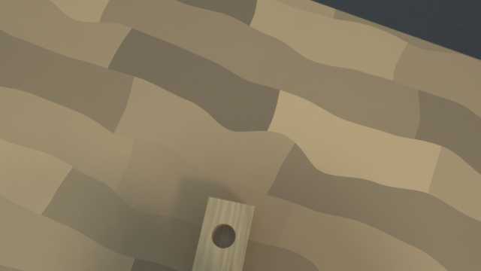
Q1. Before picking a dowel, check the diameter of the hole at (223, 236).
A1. about 0.02 meters

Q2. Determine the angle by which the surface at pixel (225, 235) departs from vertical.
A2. about 90 degrees

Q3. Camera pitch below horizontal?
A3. about 74 degrees

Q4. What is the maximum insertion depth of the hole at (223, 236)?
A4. about 0.02 meters

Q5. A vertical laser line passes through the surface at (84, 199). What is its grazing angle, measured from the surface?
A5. about 90 degrees

